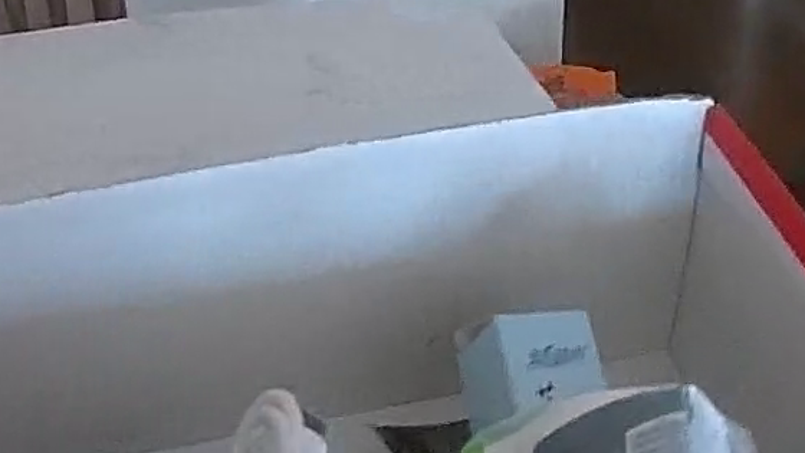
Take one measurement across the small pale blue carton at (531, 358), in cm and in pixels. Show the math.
Real size: about 4.2 cm
Opposite edges: (461, 385), (594, 335)
Apparent size = sqrt((594 - 461)^2 + (385 - 335)^2) = 142 px
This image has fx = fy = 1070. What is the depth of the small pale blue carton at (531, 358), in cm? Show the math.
Distance = focal length * real size / apparent size = 1070 * 4.2 / 142 = 31.6 cm
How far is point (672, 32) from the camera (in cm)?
212.0
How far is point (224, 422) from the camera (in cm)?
37.0
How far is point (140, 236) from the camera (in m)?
0.318
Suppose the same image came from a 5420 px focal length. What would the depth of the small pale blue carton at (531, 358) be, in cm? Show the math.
Distance = focal length * real size / apparent size = 5420 * 4.2 / 142 = 160.3 cm
